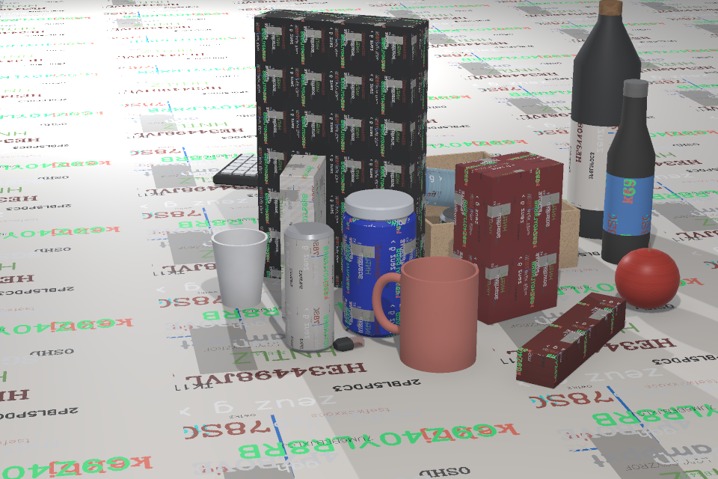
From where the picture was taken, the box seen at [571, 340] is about 1.47 m away.
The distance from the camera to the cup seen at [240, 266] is 1.62 m.
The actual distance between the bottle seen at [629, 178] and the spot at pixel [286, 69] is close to 0.45 m.
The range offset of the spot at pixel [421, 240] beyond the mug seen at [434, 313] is 0.25 m.
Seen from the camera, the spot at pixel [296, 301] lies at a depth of 1.50 m.
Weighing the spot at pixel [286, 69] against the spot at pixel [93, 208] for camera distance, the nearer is the spot at pixel [286, 69].
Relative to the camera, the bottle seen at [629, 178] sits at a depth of 1.75 m.
